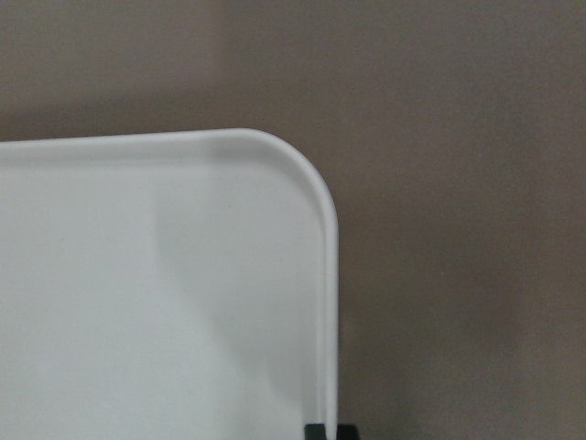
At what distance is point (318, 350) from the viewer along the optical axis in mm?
169

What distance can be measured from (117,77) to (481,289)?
0.19 metres

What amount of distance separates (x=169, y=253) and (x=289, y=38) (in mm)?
103

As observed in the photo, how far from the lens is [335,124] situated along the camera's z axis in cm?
17.8

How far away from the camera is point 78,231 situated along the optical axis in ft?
0.62

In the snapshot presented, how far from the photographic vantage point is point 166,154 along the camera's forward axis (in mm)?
179

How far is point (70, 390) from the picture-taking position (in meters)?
0.19

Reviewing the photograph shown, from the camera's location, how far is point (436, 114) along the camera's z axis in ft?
0.54

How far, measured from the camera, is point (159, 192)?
181mm

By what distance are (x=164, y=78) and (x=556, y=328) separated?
0.657 feet

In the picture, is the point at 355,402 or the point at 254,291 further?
the point at 355,402

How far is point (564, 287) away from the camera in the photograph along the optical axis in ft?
0.53

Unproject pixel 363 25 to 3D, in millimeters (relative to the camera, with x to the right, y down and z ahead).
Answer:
(27, -76, 167)

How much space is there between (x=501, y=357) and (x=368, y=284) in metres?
0.06

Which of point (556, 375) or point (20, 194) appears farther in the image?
point (20, 194)

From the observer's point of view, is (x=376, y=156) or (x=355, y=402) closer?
(x=376, y=156)

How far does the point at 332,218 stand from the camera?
177 millimetres

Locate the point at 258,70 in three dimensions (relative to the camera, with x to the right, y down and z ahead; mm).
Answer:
(-15, -64, 184)

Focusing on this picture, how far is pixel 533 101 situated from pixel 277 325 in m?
0.13

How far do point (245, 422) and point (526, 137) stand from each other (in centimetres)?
15.6

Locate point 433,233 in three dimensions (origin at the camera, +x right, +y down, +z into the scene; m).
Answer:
(0.057, 0.006, 0.174)
